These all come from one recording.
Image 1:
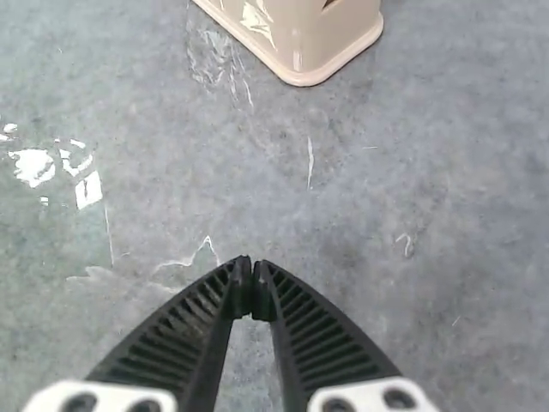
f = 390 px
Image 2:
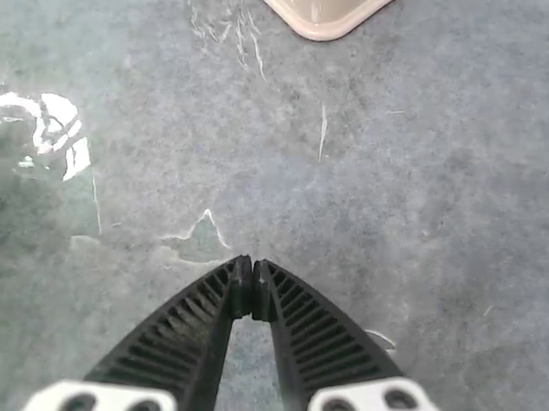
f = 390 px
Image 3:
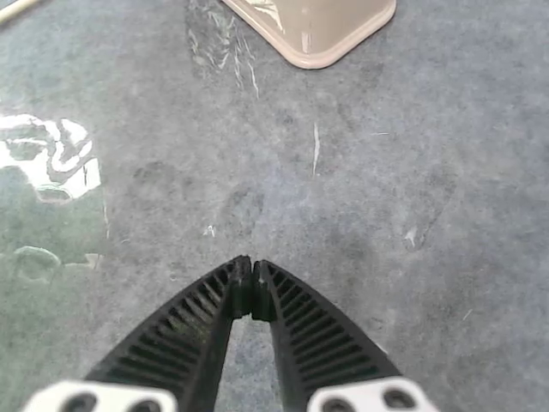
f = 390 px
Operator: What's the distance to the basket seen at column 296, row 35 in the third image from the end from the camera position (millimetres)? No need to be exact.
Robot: 201
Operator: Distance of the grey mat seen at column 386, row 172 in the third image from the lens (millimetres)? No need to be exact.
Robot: 181
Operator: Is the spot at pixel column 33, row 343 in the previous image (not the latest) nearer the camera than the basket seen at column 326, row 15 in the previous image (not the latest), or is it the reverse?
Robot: spot at pixel column 33, row 343 in the previous image (not the latest)
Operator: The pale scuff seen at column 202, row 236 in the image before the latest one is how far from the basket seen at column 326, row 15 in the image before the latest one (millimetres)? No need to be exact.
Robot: 119
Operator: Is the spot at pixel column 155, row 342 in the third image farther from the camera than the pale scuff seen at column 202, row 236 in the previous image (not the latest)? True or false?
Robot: False
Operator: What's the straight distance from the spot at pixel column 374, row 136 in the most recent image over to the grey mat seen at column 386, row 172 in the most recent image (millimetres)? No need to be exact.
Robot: 19
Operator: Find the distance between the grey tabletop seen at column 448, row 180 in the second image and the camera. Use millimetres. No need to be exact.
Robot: 161
